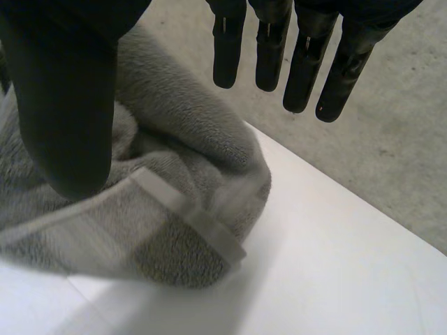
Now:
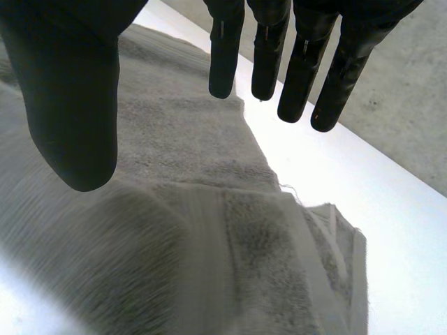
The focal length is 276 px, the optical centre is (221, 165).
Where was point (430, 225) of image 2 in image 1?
[341, 228]
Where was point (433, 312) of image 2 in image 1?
[324, 320]
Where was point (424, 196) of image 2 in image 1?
[341, 200]
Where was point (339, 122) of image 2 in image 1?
[263, 133]
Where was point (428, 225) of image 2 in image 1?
[338, 228]
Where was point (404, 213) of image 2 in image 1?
[314, 219]
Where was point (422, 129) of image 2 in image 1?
[336, 136]
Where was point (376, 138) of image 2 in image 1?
[298, 147]
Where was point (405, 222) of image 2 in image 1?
[314, 228]
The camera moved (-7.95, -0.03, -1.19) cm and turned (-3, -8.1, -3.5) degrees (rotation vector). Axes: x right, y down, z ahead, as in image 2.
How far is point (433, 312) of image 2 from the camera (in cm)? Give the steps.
Same point in image 1: (324, 320)
Lens distortion: small
Corrected for the turn = (324, 320) rotated by (3, 8.1, 3.5) degrees = (358, 318)
Parallax in x = 358 - 433 = -75 px
Pixels from centre = 358 - 221 = 137 px
Depth = (focal length × move right - pixels from centre × move ahead) / parallax = (276 × (-7.95) - 137 × (-1.19)) / (-75) = (-2194.2 - (-163.03)) / (-75) = -2031.17 / (-75) = 27.1 cm
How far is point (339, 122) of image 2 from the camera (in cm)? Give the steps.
Same point in image 1: (263, 133)
Lens distortion: small
Corrected for the turn = (263, 133) rotated by (3, 8.1, 3.5) degrees = (307, 121)
Parallax in x = 307 - 339 = -32 px
Pixels from centre = 307 - 221 = 86 px
Depth = (focal length × move right - pixels from centre × move ahead) / parallax = (276 × (-7.95) - 86 × (-1.19)) / (-32) = (-2194.2 - (-102.34)) / (-32) = -2091.86 / (-32) = 65.4 cm
